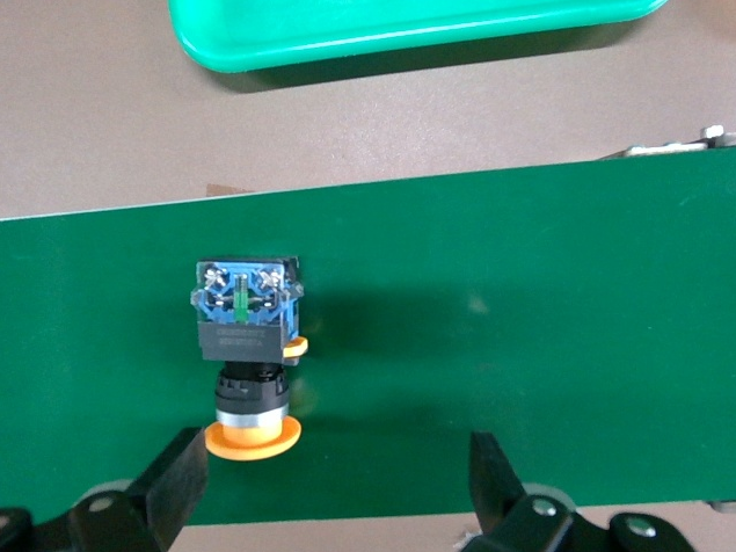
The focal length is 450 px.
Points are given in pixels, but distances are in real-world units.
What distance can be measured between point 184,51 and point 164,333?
0.473 feet

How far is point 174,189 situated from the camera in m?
0.262

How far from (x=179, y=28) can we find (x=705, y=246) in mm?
262

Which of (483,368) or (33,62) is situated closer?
(483,368)

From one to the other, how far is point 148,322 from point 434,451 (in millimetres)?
136

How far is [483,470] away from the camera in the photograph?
0.127 meters

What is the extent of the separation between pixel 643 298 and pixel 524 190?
67 mm

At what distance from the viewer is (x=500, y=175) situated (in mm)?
179

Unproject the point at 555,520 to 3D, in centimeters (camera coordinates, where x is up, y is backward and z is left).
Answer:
(-5.5, -9.9, -4.2)

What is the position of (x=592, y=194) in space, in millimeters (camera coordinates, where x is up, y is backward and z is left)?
(33, -178, -90)

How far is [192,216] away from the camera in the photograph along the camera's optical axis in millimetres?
188

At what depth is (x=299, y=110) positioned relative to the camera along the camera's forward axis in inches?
9.90

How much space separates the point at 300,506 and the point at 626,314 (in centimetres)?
16.4

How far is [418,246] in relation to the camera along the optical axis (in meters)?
0.184

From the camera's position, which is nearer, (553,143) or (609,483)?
(609,483)

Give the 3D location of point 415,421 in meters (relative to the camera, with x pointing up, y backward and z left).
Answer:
(-0.063, -0.193, -0.021)

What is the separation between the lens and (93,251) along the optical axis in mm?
193

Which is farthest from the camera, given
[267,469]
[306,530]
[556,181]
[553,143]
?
[306,530]

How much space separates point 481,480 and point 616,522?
0.039 metres

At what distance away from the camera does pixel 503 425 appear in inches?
7.53

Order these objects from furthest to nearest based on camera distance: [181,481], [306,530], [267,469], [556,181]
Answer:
[306,530] → [267,469] → [556,181] → [181,481]

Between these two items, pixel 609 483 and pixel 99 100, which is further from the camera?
pixel 99 100

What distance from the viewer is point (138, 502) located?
11.2 centimetres
